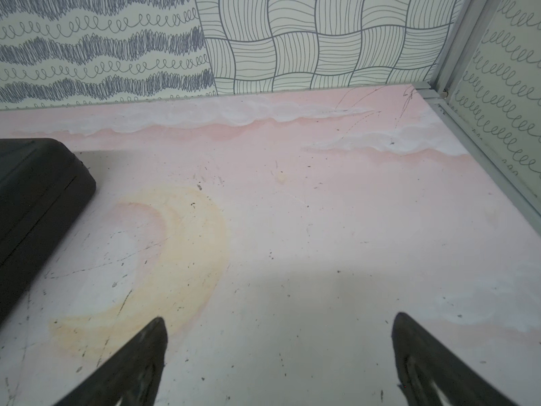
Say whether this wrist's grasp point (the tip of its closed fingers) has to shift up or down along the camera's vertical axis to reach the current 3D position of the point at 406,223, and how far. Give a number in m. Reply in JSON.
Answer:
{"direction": "up", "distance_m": 0.032}

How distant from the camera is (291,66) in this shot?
379 millimetres

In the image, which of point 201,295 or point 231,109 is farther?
point 231,109

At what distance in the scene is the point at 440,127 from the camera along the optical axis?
29.0cm

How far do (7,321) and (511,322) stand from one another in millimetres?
363

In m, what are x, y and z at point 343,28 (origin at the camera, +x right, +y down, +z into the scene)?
(0.112, -0.250, 0.341)

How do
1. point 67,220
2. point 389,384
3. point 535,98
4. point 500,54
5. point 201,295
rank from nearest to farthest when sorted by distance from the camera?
1. point 389,384
2. point 201,295
3. point 67,220
4. point 535,98
5. point 500,54

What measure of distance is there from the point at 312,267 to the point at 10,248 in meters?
0.226

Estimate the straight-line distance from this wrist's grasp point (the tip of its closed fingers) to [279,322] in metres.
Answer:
0.076

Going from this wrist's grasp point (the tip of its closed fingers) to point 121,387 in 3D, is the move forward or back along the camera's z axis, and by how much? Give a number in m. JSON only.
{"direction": "back", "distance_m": 0.025}

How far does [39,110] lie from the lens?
0.377 metres

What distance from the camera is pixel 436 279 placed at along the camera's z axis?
0.175 m

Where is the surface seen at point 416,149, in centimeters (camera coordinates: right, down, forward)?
(17.6, -6.0, 26.8)

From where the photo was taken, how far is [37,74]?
0.380 metres

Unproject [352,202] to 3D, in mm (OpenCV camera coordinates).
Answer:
(82, 0, 225)

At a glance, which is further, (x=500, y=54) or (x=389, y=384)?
(x=500, y=54)

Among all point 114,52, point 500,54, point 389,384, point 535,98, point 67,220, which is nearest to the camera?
point 389,384

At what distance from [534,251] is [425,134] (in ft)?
0.516

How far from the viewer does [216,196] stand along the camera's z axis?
24.3cm

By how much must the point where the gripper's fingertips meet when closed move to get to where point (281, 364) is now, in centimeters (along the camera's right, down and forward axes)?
(0.4, 5.0, 5.4)

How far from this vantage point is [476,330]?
6.01 inches

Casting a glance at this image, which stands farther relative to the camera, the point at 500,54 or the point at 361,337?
the point at 500,54

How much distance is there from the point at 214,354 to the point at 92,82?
455 millimetres

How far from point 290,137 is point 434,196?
17.4 centimetres

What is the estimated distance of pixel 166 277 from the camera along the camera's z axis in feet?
0.626

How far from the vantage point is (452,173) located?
0.241 metres

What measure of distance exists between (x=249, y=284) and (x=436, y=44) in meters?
0.454
